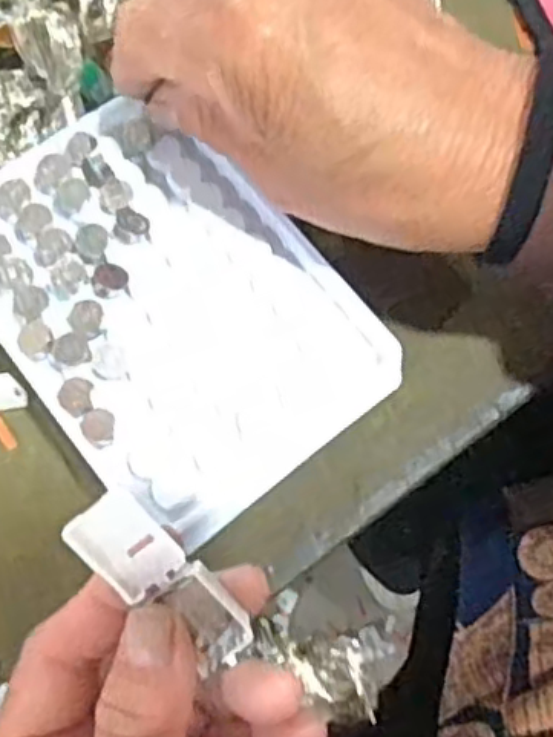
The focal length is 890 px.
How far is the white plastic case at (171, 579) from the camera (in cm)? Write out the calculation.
Endpoints: (80, 513), (235, 662)
Real size ≈ 5.7 cm
Size in pixels = sqrt((235 - 80)^2 + (662 - 513)^2) = 215 px
Distance from the camera = focal length * real size / size in pixels = 890 * 5.7 / 215 = 23.6 cm
